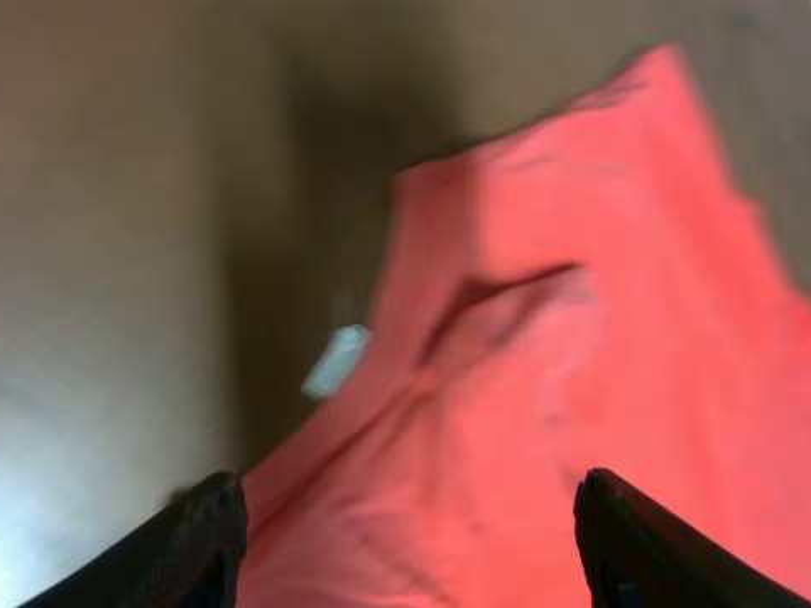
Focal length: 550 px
In this image, how far are the gripper's fingertips from the white tag? Answer in a sentence. The distance from the fingertips to the white tag is 16.2 cm.
